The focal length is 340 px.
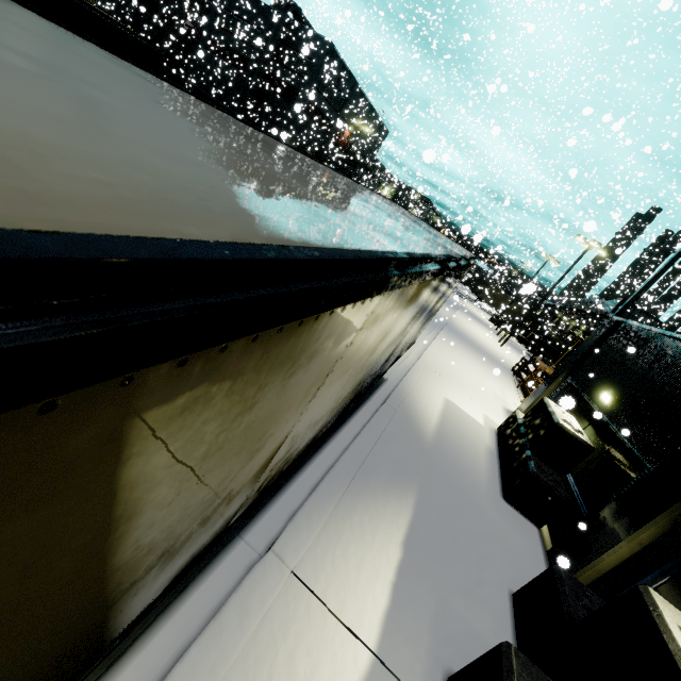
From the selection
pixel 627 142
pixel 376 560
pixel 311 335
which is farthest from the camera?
pixel 627 142

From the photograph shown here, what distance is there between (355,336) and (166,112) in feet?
4.90

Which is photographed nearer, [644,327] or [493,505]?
[493,505]

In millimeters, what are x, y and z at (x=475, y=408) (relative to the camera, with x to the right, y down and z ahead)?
(4691, 2355, 11867)

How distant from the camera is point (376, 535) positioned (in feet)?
15.9

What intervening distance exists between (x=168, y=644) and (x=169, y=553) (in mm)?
2028

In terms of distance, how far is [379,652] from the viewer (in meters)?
3.57

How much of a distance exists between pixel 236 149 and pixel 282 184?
16.1 inches

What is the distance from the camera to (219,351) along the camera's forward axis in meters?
0.81

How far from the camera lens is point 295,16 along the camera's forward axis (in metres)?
37.4

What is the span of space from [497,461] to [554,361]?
26502 mm

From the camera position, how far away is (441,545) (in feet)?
17.7

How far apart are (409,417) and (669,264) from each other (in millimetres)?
11191

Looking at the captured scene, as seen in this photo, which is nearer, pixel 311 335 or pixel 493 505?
pixel 311 335

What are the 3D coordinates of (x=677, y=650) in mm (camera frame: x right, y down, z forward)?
(3064, 2822, 3098)

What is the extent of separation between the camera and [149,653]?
9.40 ft

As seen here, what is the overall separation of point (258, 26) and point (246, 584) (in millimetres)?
53429

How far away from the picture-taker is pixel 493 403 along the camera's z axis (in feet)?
44.4

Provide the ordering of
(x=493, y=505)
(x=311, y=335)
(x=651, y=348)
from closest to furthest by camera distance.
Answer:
(x=311, y=335), (x=493, y=505), (x=651, y=348)

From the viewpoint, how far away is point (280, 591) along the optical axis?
3.55 metres

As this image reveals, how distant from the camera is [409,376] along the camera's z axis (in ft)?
35.2

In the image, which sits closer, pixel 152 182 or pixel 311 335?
pixel 152 182

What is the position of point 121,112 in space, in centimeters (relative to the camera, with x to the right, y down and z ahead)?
(-75, -78, 116)
